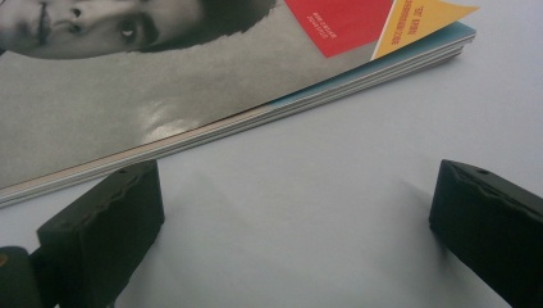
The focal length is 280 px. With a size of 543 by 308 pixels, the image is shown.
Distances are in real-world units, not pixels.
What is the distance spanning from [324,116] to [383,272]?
2.58 inches

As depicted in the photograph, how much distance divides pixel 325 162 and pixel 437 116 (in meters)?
0.055

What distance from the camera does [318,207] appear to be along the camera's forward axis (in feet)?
0.333

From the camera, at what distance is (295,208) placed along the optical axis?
103mm

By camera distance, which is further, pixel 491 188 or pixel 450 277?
pixel 450 277

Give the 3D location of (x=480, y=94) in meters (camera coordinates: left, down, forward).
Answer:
(-0.096, -0.027, 0.127)

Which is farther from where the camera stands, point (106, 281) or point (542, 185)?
point (542, 185)

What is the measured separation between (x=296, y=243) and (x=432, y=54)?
110 mm

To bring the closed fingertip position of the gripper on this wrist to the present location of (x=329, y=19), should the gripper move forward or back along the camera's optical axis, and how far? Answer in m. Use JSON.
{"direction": "forward", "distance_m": 0.030}

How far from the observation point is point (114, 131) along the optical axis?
11.3 centimetres

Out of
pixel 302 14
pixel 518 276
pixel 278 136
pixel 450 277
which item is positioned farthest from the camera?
pixel 302 14

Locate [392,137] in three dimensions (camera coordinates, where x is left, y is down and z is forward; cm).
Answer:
(-5.1, -0.7, 11.6)

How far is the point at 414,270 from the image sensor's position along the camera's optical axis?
0.091 metres

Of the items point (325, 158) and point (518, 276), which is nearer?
point (518, 276)

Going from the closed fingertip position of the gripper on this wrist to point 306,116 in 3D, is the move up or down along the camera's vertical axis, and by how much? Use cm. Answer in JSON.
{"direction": "up", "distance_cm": 2.3}

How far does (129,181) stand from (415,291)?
0.093 m

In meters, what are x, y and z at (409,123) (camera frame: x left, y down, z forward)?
(-0.059, -0.013, 0.119)

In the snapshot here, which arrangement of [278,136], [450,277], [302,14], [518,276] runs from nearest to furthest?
[518,276]
[450,277]
[278,136]
[302,14]

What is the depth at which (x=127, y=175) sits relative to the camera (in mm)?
77

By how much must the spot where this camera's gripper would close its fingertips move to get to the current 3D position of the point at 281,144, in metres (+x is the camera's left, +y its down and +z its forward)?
(0.005, -0.010, 0.004)

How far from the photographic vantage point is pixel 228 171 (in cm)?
11.1

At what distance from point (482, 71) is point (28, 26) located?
22.6cm

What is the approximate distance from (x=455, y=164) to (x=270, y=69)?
8.3 cm

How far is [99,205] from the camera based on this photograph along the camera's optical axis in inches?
2.47

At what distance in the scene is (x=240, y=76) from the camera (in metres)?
0.126

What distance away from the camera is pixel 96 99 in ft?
0.397

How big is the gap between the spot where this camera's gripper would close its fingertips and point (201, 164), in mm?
37
